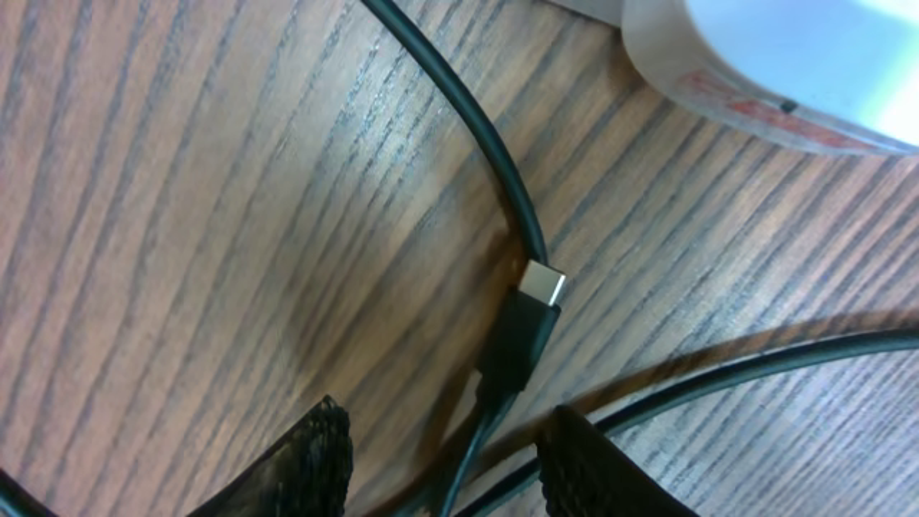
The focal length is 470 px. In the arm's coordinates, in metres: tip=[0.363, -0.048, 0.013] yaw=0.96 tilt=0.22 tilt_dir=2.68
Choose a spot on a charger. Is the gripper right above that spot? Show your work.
Charger: pixel (521, 328)
Spot straight below the gripper: (457, 376)
Offset right in the image ≈ 0.015 m
Offset up in the image ≈ 0.018 m
Image right, in the arm's axes = (cos(yaw), sin(yaw)) = (cos(0.96), sin(0.96)) = (0.574, 0.819)
Image up, in the arm's axes = (-sin(yaw), cos(yaw)) = (-0.819, 0.574)
Move = offset right × image right + offset up × image up = 0.015 × (0.574, 0.819) + 0.018 × (-0.819, 0.574) = (-0.006, 0.023) m
Goal = tip + move = (0.363, -0.048) + (-0.006, 0.023) = (0.357, -0.025) m
Length of the move = √((-0.006)² + 0.023²) = 0.024 m
Lined up (within 0.02 m)? 0.024 ≥ 0.02, so no
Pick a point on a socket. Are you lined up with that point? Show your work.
Socket: pixel (776, 72)
Spot straight below the gripper: (457, 376)
Offset right in the image ≈ 0.038 m
Offset up in the image ≈ 0.063 m
Image right, in the arm's axes = (cos(yaw), sin(yaw)) = (cos(0.96), sin(0.96)) = (0.574, 0.819)
Image up, in the arm's axes = (-sin(yaw), cos(yaw)) = (-0.819, 0.574)
Move = offset right × image right + offset up × image up = 0.038 × (0.574, 0.819) + 0.063 × (-0.819, 0.574) = (-0.030, 0.067) m
Goal = tip + move = (0.363, -0.048) + (-0.030, 0.067) = (0.333, 0.019) m
Length of the move = √((-0.030)² + 0.067²) = 0.073 m
Lined up (within 0.02 m)? 0.073 ≥ 0.02, so no
